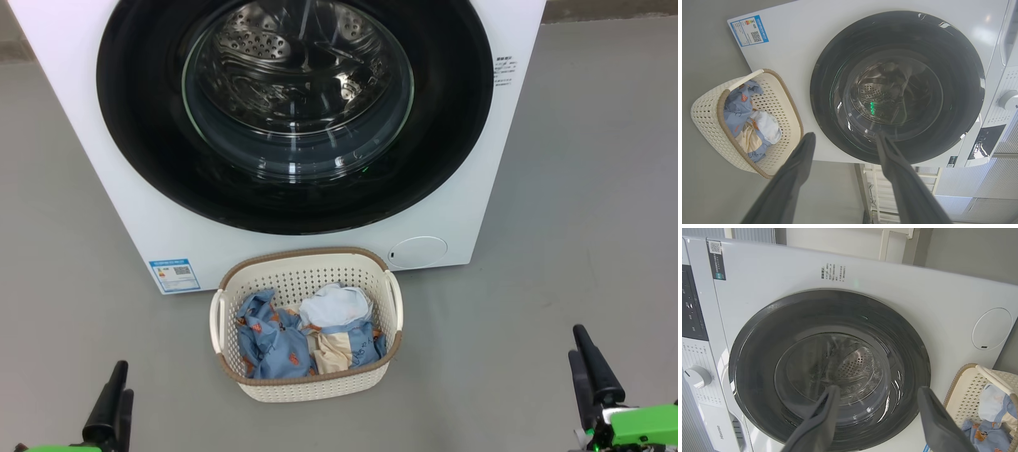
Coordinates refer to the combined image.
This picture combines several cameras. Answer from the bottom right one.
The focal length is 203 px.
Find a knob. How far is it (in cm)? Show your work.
Position in the image: (698, 377)
Edges: (691, 366), (703, 386)
Size in the image = √((703 − 691)² + (386 − 366)²) = 23 px
Real size ≈ 5.5 cm
Distance from the camera = focal length × real size / size in the image = 203 × 5.5 / 23 = 48.5 cm
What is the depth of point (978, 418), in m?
0.592
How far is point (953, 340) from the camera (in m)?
0.497
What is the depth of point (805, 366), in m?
0.527
